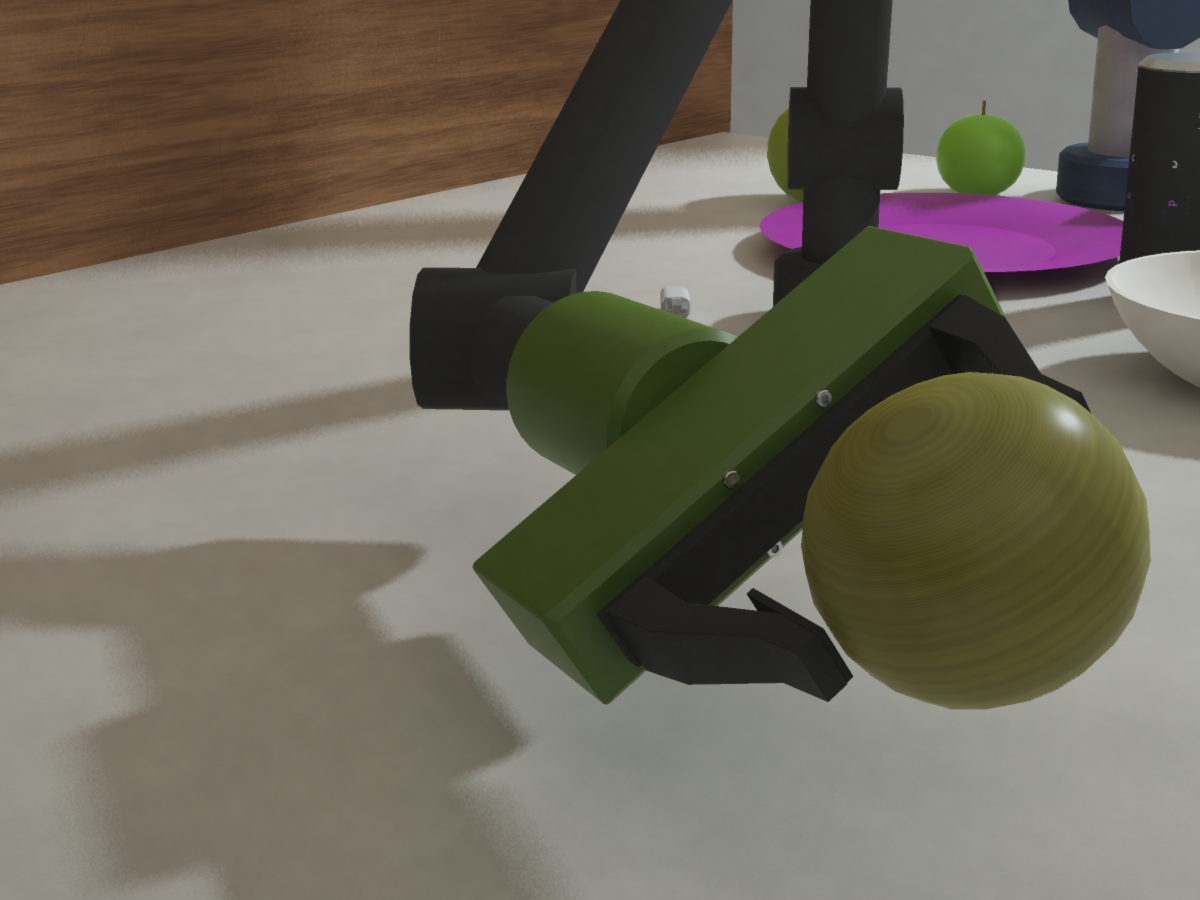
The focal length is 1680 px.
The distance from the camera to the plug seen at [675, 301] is 35.5 inches.
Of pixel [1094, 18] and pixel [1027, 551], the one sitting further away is pixel [1094, 18].
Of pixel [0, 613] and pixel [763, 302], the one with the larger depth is pixel [763, 302].
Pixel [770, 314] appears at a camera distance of 19.3 inches.
